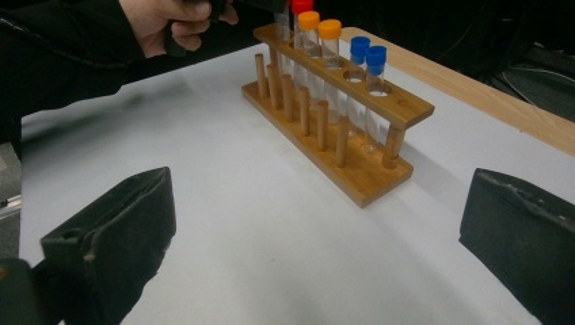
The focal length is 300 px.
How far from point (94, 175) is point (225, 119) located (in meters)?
0.161

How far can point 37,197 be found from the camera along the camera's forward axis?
304mm

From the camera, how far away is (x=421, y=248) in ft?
0.794

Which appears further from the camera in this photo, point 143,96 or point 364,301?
point 143,96

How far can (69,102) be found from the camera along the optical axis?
13.57 inches

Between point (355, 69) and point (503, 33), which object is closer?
point (355, 69)

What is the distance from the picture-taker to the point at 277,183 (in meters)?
0.301

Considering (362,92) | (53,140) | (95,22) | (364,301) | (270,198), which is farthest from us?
(53,140)

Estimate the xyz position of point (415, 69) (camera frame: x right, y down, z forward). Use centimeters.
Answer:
(21.2, -15.2, 48.4)

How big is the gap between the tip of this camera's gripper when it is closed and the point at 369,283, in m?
0.151

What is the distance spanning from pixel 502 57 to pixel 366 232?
1.585m

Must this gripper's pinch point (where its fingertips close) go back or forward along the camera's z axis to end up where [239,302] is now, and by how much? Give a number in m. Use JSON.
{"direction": "forward", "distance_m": 0.107}

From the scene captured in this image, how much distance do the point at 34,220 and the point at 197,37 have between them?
0.256m

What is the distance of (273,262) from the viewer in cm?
24.1

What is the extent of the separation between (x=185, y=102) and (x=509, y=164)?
0.400m

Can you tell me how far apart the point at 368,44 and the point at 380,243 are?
0.545ft

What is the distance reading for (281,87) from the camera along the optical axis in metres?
0.372

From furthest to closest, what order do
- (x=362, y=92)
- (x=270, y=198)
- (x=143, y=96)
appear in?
(x=143, y=96) → (x=270, y=198) → (x=362, y=92)

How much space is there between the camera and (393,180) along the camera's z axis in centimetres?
27.6

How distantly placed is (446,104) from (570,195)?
0.160 meters

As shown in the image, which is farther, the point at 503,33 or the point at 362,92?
the point at 503,33

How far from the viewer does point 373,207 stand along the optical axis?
27.3cm

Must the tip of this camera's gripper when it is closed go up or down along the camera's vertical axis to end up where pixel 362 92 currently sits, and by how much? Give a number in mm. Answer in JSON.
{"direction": "up", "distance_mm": 67}

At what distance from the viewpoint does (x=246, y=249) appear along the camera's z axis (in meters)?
0.250

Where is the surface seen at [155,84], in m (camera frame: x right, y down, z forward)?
(-0.205, -0.120, 0.456)

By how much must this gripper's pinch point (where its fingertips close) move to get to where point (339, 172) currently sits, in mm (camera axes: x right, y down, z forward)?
(42, 4, 174)

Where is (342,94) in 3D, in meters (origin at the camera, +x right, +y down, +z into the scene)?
(0.062, -0.076, 0.330)
